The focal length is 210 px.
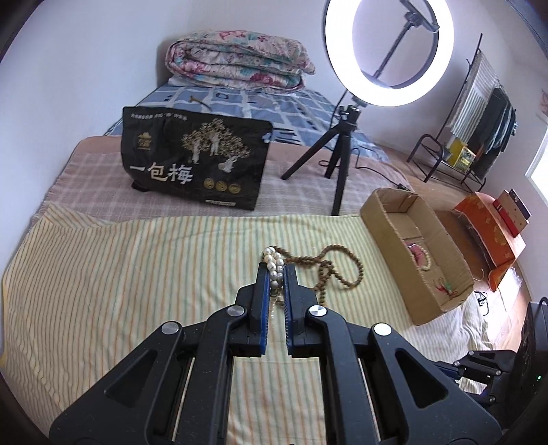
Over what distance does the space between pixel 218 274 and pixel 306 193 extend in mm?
239

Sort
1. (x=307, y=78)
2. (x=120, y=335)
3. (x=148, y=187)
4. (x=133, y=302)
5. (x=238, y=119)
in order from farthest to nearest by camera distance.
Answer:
(x=307, y=78)
(x=148, y=187)
(x=238, y=119)
(x=133, y=302)
(x=120, y=335)

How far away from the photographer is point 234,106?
70.1 cm

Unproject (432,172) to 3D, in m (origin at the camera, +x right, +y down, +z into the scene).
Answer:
(1.406, -0.383, 1.469)

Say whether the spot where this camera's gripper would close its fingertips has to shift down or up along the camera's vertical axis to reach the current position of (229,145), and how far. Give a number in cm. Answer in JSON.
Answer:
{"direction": "up", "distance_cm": 13.1}

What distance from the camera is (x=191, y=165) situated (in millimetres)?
289

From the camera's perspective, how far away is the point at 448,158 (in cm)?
150.4

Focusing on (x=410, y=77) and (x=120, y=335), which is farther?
(x=410, y=77)

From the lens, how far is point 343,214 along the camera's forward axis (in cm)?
39.7

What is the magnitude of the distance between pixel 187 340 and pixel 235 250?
22.3 cm

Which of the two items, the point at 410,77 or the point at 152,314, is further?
the point at 410,77

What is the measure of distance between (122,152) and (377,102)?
41.3 cm

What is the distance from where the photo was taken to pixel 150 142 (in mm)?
260

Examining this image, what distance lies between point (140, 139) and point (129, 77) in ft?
1.825

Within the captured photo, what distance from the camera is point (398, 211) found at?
0.435 meters

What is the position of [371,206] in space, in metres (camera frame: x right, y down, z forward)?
(0.179, -0.017, 0.361)

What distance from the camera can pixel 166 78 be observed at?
0.864 metres

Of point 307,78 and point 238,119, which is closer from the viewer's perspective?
point 238,119

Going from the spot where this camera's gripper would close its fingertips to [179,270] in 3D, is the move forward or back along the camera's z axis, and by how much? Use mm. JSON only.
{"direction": "forward", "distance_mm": 108}

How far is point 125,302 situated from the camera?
188mm

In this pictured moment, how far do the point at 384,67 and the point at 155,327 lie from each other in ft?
1.547

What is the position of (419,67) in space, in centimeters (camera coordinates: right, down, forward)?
(26.0, -26.5, 23.8)

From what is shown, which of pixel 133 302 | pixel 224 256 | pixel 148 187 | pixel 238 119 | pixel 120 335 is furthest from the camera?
pixel 148 187

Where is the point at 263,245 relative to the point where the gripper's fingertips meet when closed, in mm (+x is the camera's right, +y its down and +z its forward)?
(-15, 7, 167)

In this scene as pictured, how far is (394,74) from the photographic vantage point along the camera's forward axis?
0.244 meters

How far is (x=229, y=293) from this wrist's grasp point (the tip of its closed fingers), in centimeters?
13.3

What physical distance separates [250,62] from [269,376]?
1.119m
